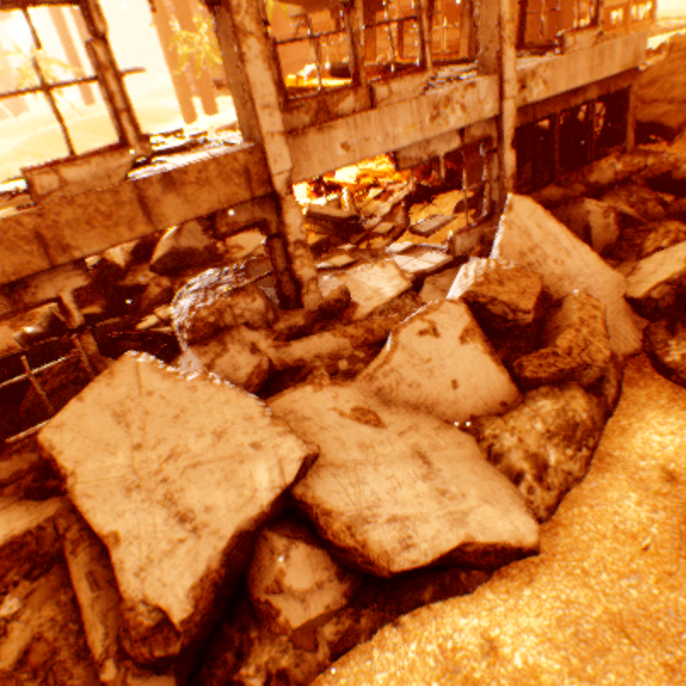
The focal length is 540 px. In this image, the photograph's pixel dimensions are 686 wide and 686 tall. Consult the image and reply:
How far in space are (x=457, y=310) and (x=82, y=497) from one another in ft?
17.5

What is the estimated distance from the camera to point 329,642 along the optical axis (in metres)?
5.37

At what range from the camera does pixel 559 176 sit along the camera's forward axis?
489 inches

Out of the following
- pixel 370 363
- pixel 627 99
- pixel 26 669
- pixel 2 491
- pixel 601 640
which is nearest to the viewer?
pixel 601 640

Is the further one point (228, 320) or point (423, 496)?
point (228, 320)

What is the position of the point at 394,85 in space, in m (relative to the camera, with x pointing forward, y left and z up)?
(8.56, -0.83, 4.09)

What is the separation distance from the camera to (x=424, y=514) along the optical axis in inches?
231

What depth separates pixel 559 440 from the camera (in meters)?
6.82

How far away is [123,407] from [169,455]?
0.91 metres

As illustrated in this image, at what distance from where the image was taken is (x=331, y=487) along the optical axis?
5936mm

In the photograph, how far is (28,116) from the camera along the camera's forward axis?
7653 centimetres

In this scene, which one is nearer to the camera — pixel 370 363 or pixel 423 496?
pixel 423 496

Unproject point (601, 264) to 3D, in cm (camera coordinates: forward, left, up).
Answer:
(922, -449, 136)

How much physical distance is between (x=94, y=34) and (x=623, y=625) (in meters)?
8.20

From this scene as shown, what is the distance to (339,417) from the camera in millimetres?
6967

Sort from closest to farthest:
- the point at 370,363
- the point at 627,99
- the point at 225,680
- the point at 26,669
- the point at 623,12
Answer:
the point at 225,680, the point at 26,669, the point at 370,363, the point at 627,99, the point at 623,12

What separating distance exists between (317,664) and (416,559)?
138cm

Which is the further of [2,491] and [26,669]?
[2,491]

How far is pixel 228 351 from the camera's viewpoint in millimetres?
7814

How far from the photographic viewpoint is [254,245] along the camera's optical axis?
1292cm

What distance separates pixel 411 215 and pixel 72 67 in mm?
72363

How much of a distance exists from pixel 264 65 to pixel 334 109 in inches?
53.3

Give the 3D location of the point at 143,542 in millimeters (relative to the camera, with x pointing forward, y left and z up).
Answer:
(5179, 1839, -1849)
